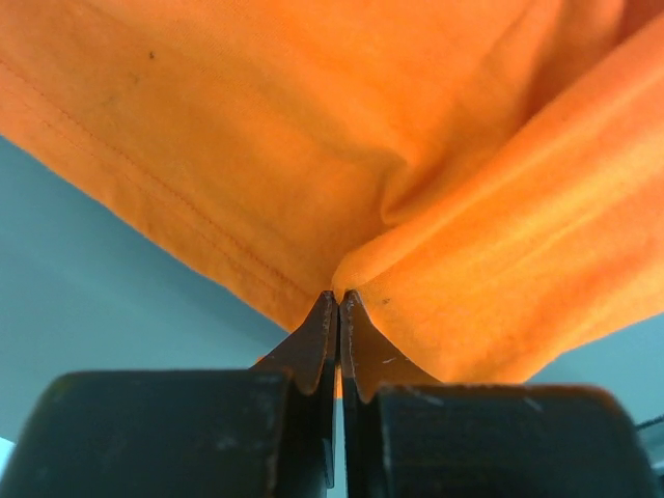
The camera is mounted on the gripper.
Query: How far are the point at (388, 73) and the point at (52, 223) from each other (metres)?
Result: About 0.137 metres, straight-line.
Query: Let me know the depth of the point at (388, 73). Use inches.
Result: I'd estimate 4.8 inches.
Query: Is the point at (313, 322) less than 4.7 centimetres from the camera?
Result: no
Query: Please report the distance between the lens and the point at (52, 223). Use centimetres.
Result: Maybe 15.5 centimetres.
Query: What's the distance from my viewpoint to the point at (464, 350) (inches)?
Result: About 6.7 inches.
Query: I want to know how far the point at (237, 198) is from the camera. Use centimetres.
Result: Approximately 14.4 centimetres.
